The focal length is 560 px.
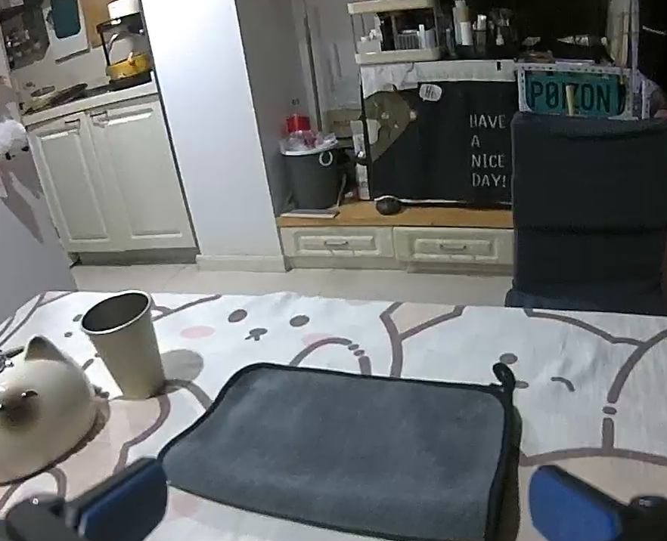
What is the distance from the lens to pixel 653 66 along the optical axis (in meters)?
1.597

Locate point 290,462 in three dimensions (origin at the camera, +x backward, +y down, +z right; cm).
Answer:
(-46.9, 16.7, -3.8)

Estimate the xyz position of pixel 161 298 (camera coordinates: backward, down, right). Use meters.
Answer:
(-0.813, 0.038, -0.256)

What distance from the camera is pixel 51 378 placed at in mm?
526

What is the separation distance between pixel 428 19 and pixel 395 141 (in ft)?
1.686

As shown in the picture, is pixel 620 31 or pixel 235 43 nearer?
pixel 620 31

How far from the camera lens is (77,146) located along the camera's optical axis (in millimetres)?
2584

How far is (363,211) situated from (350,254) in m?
0.191

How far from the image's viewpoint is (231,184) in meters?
2.416

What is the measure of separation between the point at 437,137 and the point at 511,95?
0.341m

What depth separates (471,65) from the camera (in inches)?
76.74

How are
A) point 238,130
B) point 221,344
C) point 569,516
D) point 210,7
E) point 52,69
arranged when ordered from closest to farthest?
point 569,516 → point 221,344 → point 210,7 → point 238,130 → point 52,69

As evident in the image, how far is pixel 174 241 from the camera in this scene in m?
2.696

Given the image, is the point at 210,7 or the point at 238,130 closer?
the point at 210,7

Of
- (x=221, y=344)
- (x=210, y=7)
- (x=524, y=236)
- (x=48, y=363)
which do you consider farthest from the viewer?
(x=210, y=7)

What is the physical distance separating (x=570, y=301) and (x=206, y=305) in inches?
33.08

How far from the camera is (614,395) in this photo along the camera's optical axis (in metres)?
0.496

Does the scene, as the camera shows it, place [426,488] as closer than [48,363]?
Yes

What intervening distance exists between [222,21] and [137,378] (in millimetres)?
1853

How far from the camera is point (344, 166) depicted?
244.8 cm

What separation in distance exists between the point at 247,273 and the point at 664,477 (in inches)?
89.33

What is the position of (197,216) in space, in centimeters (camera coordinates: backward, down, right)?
(-256.0, -25.9, -62.8)

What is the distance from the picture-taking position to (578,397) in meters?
0.505
